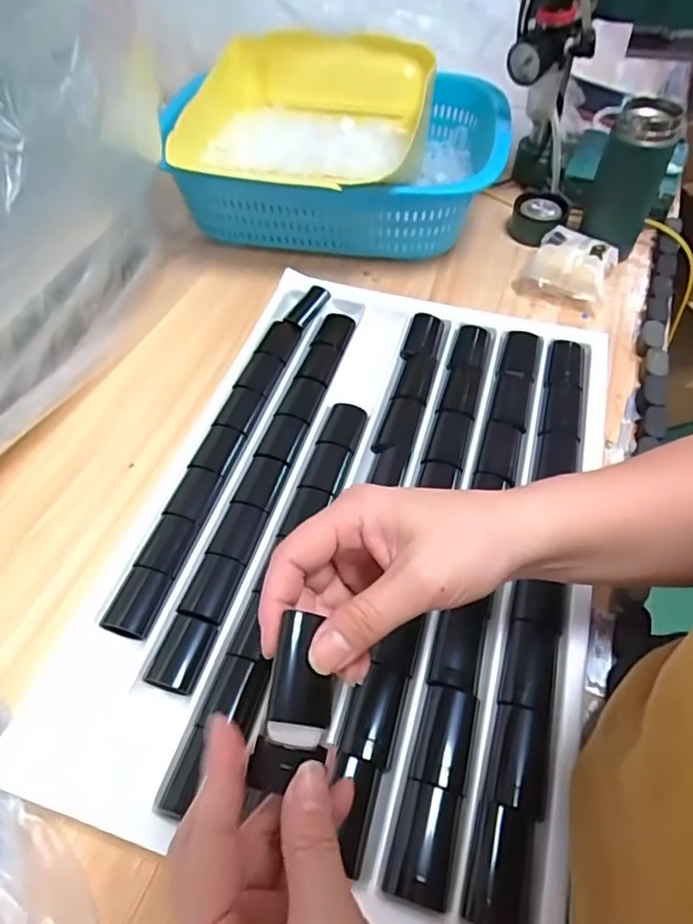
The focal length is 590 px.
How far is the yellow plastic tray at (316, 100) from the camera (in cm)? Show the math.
Opposite edges: (182, 110), (427, 136)
True size: about 28.2 cm
Apparent size = sqrt((427 - 182)^2 + (136 - 110)^2) = 246 px
Depth = focal length * true size / apparent size = 590 * 28.2 / 246 = 67.6 cm
